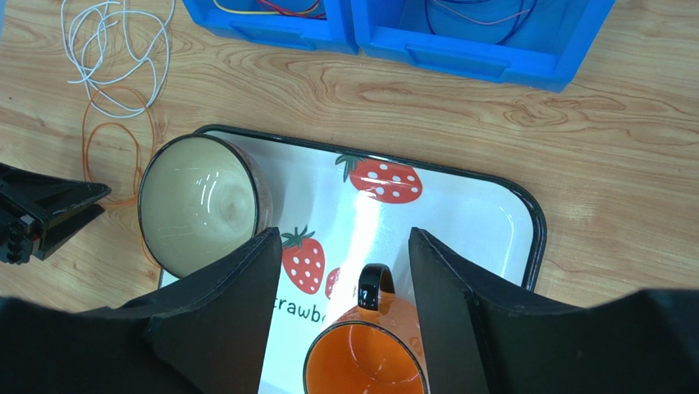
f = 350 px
Can you say whether the orange mug must move left to come in line with the gripper, which is not moving?
yep

Should the gripper translate right or left in the image frame to increase separation from the blue bin @ (537, 61)?
left

With the strawberry-print tray @ (353, 196) as the reference, is the blue bin @ (537, 61) to its left or right in the image?
right

Vertical direction only, in the image: which way is the orange mug from the blue bin @ (537, 61), up or down?
down

